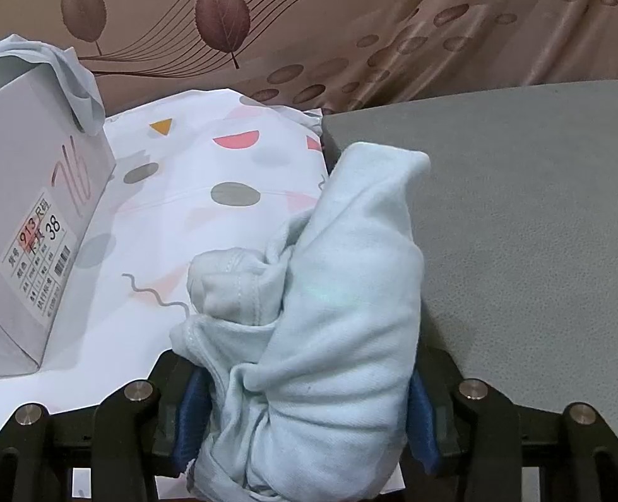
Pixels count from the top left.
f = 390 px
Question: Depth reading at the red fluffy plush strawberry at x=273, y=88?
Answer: I'd need a view that shows the red fluffy plush strawberry, and this one doesn't.

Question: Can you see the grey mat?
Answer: Yes.

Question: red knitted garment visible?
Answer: No.

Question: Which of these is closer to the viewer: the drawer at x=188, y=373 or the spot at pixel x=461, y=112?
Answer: I'd need a view that shows the drawer, and this one doesn't.

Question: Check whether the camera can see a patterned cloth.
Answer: Yes.

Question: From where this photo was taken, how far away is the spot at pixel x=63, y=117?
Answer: About 21.4 cm from the camera.

